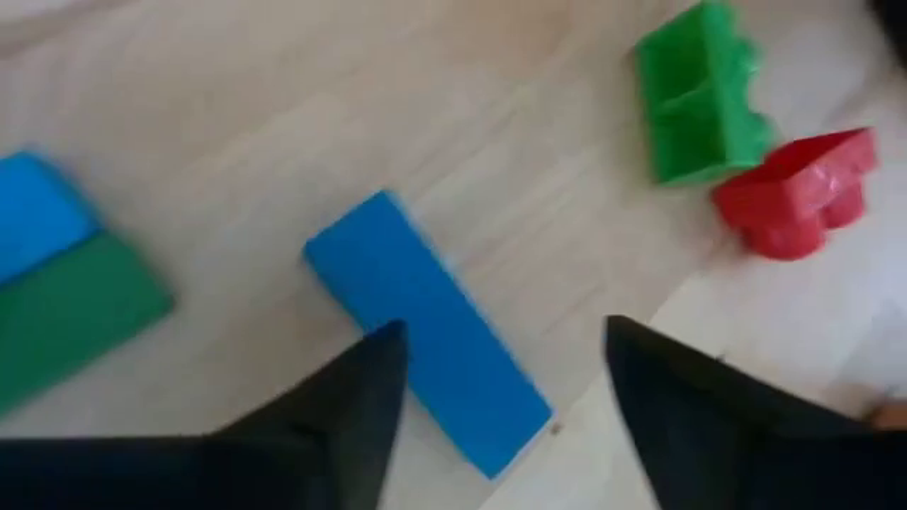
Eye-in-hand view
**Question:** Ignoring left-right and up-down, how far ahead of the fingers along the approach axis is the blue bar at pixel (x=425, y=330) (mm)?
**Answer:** The blue bar at pixel (x=425, y=330): 20 mm.

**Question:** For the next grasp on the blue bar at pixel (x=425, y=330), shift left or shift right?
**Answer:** I'm going with left.

